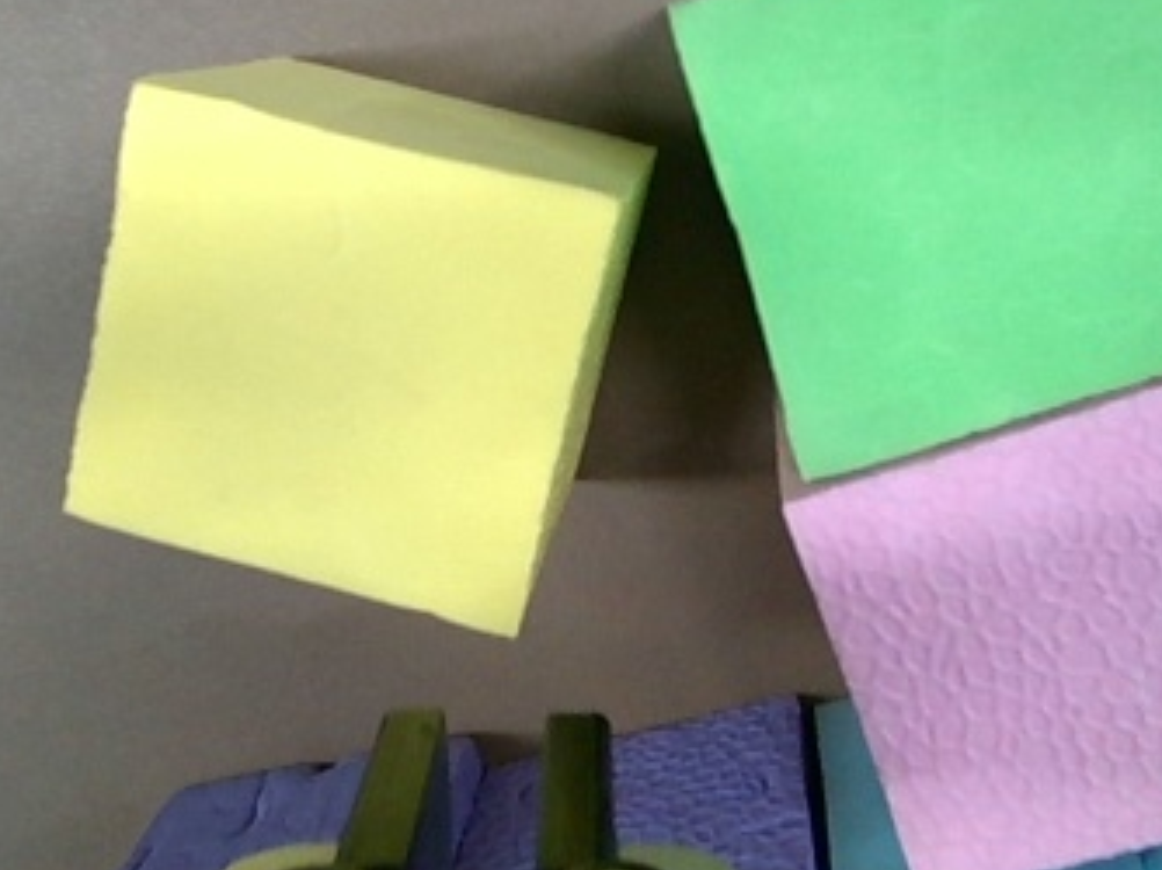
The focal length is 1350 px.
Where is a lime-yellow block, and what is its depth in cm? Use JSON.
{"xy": [360, 273], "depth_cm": 16.8}
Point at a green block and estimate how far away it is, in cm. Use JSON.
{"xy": [972, 123], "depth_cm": 15.4}
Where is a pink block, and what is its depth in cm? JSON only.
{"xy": [1080, 610], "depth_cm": 16.3}
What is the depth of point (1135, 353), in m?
0.158
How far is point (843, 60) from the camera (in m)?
0.155
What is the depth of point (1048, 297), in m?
0.158
